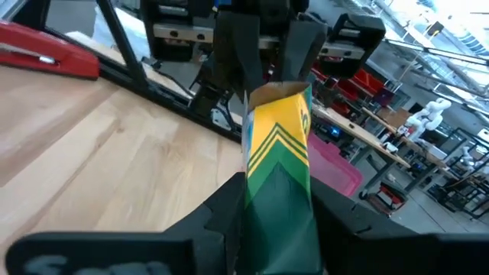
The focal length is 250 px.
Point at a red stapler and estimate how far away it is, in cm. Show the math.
Position in the image: (33, 50)
Edge pixels: (44, 71), (51, 36)
Apparent span = √((51 − 44)² + (71 − 36)²) = 36 px
Real span ≈ 6.0 cm
Distance from the camera = focal length × real span / apparent span = 250 × 6.0 / 36 = 41.7 cm
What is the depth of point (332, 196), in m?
0.079
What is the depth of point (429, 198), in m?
5.110
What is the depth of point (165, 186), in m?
0.363
